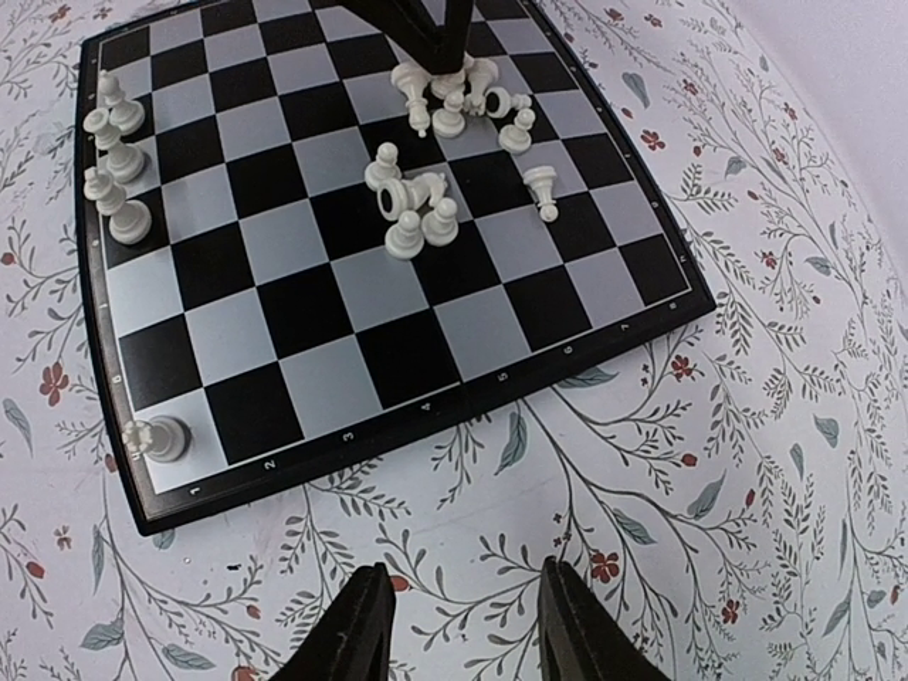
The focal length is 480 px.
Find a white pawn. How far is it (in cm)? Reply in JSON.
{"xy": [405, 240], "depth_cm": 18.8}
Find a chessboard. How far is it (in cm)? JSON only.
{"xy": [260, 322], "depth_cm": 17.7}
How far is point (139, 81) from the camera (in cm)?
19.2
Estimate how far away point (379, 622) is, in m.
0.09
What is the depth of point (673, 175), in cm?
26.2
